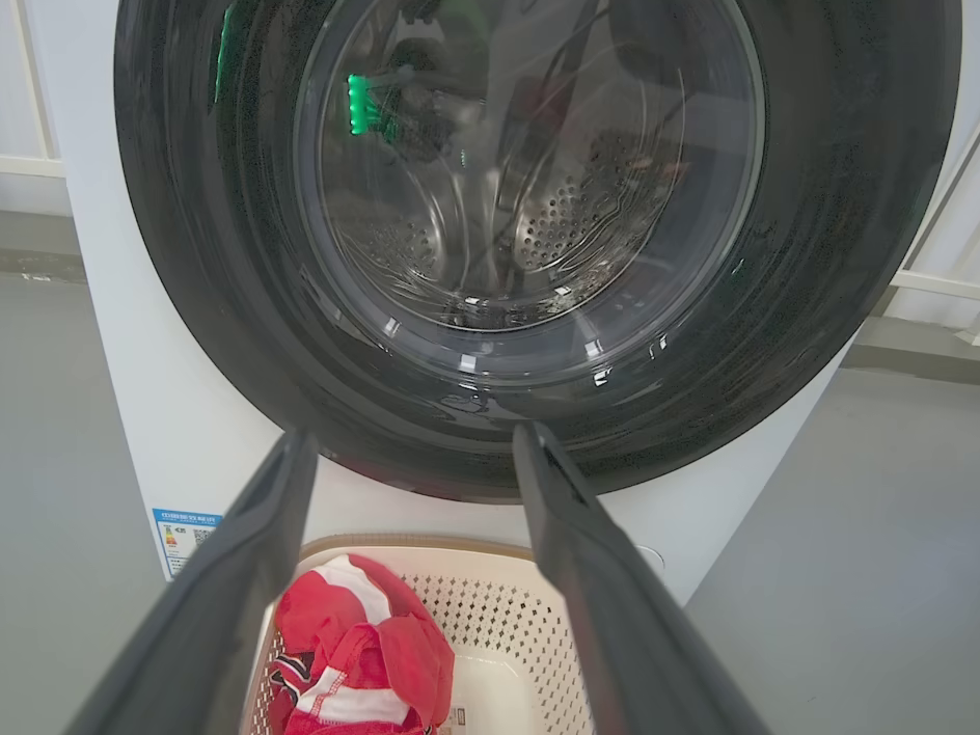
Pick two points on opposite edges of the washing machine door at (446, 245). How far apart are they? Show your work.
Actual span ≈ 44.5 cm
Edge pixels: (144, 245), (909, 245)
Span in pixels = 909 − 144 = 765 px
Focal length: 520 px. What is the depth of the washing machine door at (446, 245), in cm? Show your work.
Distance = focal length × actual span / span in pixels = 520 × 44.5 / 765 = 30.2 cm
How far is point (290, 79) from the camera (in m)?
0.287
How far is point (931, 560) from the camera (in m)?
0.676
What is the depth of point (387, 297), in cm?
37.7
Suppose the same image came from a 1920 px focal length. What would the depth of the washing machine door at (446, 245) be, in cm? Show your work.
Distance = focal length × actual span / span in pixels = 1920 × 44.5 / 765 = 111.7 cm
